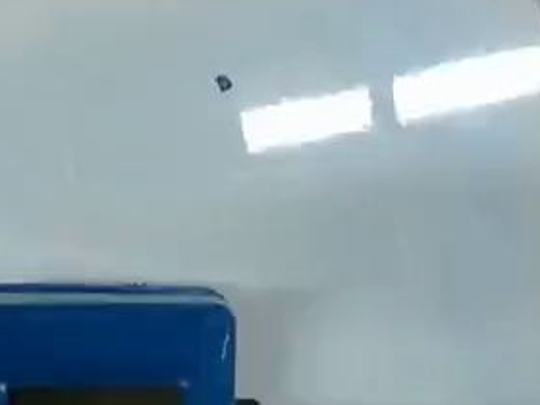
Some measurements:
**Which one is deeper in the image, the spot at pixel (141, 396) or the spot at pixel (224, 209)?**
the spot at pixel (224, 209)

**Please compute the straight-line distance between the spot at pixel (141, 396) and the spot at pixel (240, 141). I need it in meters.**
0.064 meters

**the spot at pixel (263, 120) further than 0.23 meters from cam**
no

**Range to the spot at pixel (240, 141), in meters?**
0.170 meters

